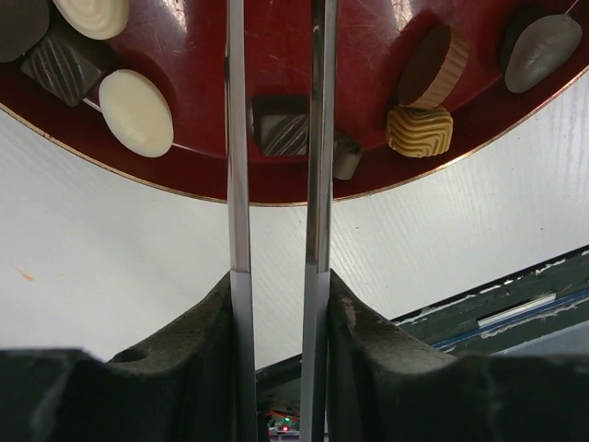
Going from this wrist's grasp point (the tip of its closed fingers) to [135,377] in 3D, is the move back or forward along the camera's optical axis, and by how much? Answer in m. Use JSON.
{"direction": "back", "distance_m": 0.108}

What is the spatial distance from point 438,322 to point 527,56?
24.6 cm

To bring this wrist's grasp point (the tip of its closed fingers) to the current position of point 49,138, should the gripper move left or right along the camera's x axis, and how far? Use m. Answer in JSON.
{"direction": "left", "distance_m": 0.096}

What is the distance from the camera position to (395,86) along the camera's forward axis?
19.4 cm

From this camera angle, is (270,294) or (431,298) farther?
(431,298)

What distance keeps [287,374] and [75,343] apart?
0.19 meters

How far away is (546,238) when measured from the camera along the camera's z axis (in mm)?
297

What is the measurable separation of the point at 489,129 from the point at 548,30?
4.6 centimetres

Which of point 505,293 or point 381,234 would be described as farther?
point 505,293

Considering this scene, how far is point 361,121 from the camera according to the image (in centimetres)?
20.4

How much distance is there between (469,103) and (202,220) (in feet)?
0.53

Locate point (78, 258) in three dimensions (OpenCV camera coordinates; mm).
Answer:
(-136, 23, 246)

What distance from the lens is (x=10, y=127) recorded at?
0.603 feet

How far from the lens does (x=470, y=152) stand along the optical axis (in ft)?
0.65

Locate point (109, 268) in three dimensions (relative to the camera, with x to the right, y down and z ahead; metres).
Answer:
(-0.121, 0.031, 0.255)

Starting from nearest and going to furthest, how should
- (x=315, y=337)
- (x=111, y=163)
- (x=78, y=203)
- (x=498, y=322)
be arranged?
(x=315, y=337) → (x=111, y=163) → (x=78, y=203) → (x=498, y=322)

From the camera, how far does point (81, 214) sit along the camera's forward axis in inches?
8.80

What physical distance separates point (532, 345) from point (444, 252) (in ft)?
0.67

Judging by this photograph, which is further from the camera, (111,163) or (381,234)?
(381,234)

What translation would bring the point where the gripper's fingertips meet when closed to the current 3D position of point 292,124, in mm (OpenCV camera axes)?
(4, -63, 34)

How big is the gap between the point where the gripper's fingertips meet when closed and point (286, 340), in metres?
0.21

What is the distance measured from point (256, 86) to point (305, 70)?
0.077ft

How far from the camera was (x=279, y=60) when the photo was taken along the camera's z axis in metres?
0.18

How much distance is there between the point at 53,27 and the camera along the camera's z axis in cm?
14.4

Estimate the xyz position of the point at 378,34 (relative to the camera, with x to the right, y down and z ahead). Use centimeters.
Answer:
(3.7, -8.3, 17.7)

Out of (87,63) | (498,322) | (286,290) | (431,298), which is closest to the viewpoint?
(87,63)

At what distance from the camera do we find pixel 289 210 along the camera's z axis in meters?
0.24
